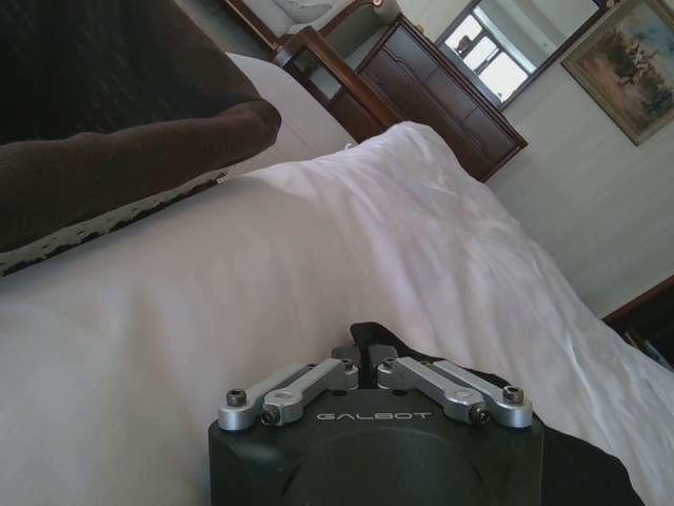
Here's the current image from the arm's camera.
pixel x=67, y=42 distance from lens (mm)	292
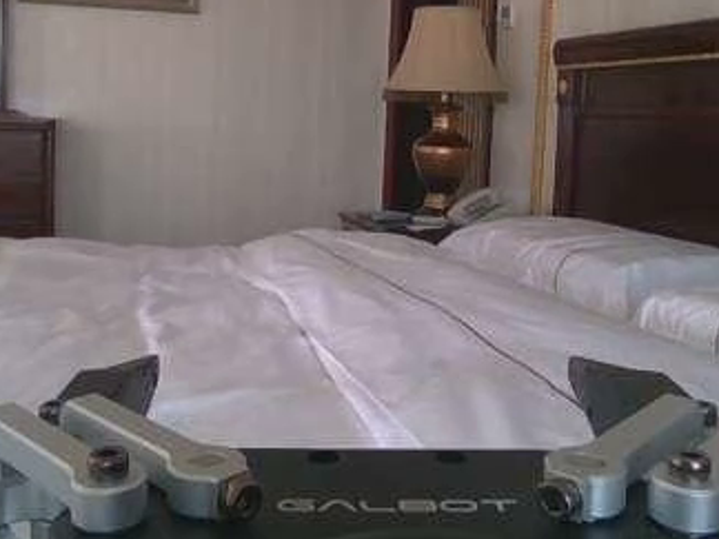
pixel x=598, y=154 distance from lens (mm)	2399
